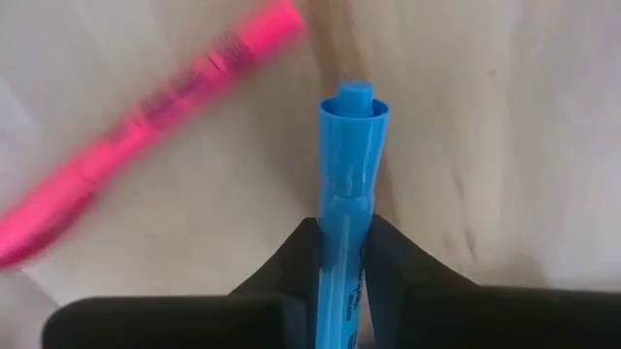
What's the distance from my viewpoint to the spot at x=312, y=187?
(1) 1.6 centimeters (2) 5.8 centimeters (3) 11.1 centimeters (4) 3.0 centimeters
(3)
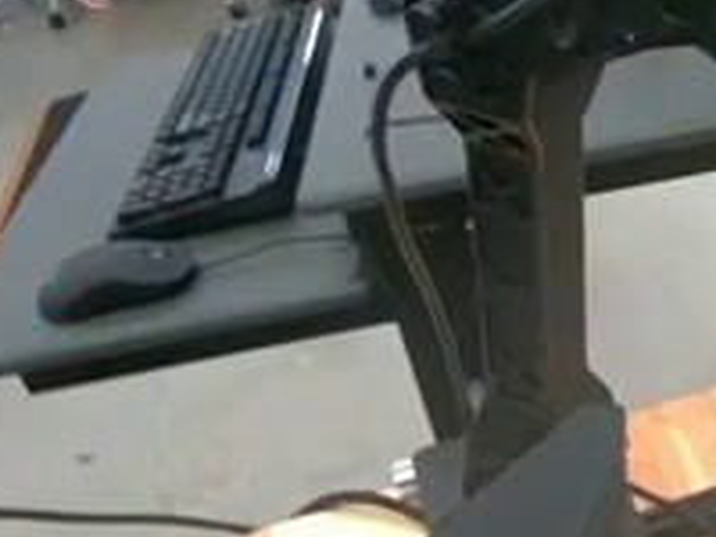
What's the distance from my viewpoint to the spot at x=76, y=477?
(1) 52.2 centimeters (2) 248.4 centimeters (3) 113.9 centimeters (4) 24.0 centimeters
(2)
